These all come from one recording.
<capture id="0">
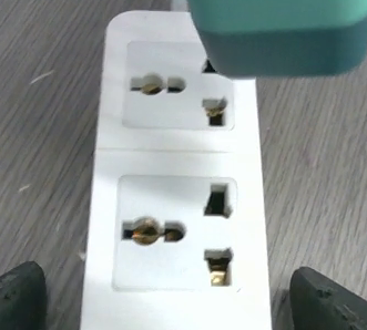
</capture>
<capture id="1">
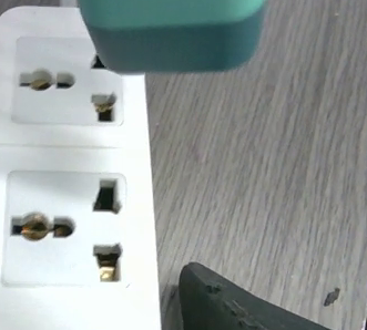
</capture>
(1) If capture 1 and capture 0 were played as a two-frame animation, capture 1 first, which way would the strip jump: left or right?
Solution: Right.
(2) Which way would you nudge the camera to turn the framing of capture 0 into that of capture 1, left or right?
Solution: Right.
